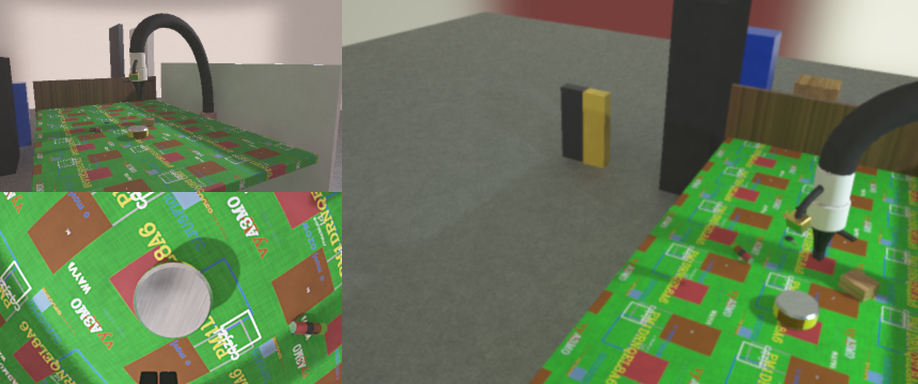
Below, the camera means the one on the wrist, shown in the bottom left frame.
(1) Can you tell me the distance from the gripper's fingers to the battery? (in inches) A rough figure will do. Say it as you would aloud.
Solution: ten inches
(2) Left or right: which way must the jaws travel to line up with the can?
Solution: right
